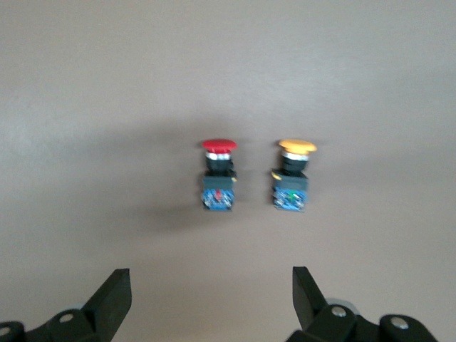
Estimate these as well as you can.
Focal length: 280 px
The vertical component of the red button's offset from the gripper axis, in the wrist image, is 71 mm up.
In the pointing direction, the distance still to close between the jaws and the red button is 142 mm.
